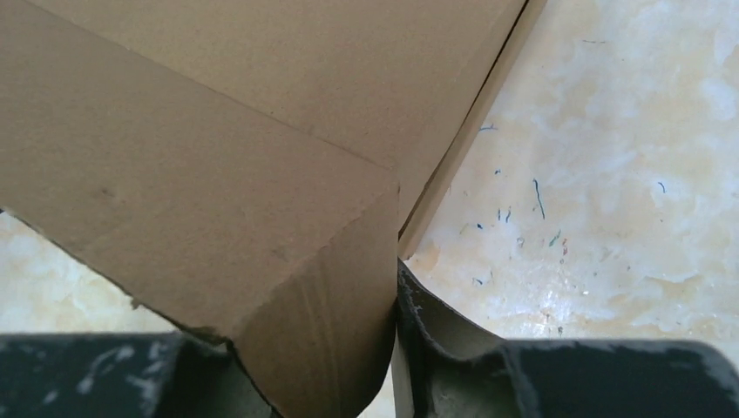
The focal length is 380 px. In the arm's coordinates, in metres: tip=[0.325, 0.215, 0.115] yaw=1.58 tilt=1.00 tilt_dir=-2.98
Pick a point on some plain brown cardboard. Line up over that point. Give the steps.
Plain brown cardboard: at (439, 182)
Going straight down, the gripper lands at: (359, 263)
Error right in the image ≈ 0.028 m
Error up in the image ≈ 0.049 m
Image right, in the arm's axes = (cos(yaw), sin(yaw)) = (cos(1.58), sin(1.58)) = (-0.009, 1.000)
Image up, in the arm's axes = (-sin(yaw), cos(yaw)) = (-1.000, -0.009)
Move = error right × image right + error up × image up = 0.028 × (-0.009, 1.000) + 0.049 × (-1.000, -0.009) = (-0.049, 0.028) m
New position = tip + move = (0.325, 0.215) + (-0.049, 0.028) = (0.276, 0.243) m
Distance to move = √((-0.049)² + 0.028²) = 0.056 m
Lined up before moving (within 0.02 m)? 0.056 ≥ 0.02, so no
